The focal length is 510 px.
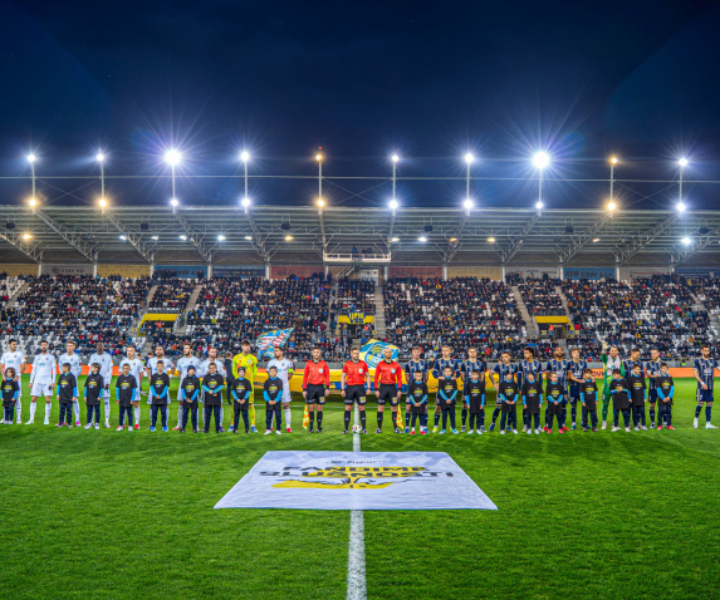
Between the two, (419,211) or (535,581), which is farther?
(419,211)

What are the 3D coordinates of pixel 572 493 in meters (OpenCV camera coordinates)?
(2.73, 2.50, 6.49)

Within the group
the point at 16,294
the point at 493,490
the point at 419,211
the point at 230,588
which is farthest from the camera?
the point at 16,294

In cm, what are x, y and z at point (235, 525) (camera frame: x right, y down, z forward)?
(-129, 234, 527)

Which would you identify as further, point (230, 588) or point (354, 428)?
point (354, 428)

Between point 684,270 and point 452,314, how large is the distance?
20110 millimetres

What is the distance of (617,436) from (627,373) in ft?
5.30

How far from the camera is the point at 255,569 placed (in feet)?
13.9

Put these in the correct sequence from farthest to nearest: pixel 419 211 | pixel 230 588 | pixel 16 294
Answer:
pixel 16 294
pixel 419 211
pixel 230 588

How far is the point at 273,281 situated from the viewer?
36.7m

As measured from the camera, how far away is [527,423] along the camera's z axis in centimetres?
1122

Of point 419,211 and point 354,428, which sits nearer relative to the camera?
point 354,428

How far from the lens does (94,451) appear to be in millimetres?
8975

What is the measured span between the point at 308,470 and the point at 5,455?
5.27 meters

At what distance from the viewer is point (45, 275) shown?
37.7 m

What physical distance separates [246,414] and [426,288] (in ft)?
88.7

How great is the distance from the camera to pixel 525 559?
14.7 ft

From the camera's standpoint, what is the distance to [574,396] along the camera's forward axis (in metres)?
11.9

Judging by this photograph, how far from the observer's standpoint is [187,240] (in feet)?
115

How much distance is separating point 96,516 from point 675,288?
1606 inches

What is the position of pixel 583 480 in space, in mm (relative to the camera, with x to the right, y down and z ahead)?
(3188, 2569, 7192)

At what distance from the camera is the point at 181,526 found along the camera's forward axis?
5226 mm

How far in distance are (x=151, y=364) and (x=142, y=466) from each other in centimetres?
422
